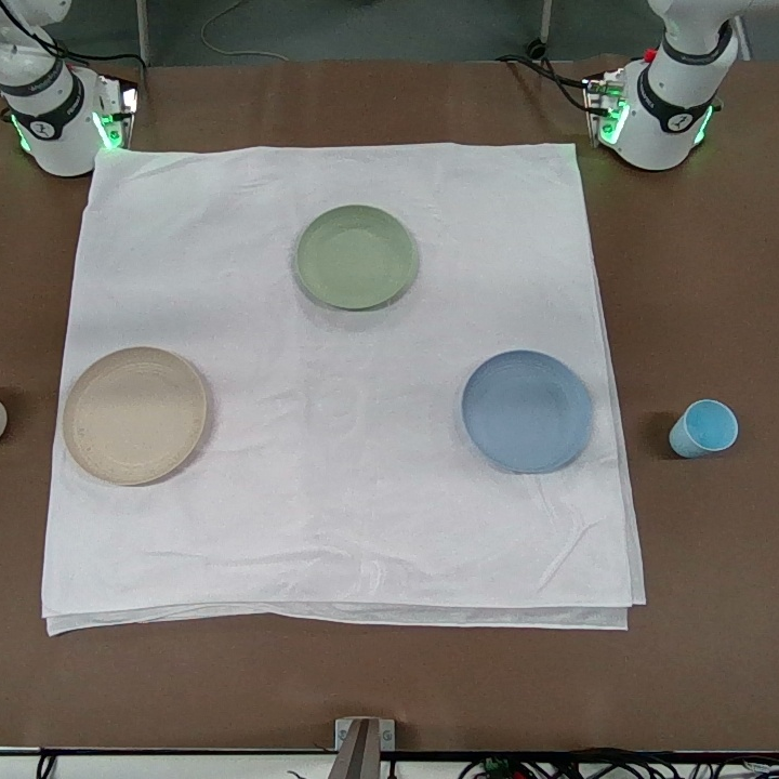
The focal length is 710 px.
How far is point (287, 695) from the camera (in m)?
0.982
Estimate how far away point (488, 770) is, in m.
0.947
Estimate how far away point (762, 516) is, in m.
1.058
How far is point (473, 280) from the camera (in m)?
1.195
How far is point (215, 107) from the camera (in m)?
1.342
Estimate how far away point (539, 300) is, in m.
1.181
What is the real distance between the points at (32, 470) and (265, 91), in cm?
79.8
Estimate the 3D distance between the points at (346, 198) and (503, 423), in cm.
47.8
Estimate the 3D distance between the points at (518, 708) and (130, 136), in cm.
116.3
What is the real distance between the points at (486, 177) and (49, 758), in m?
1.134
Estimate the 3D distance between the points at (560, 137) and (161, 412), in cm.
86.4
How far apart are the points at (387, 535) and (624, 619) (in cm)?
35.2
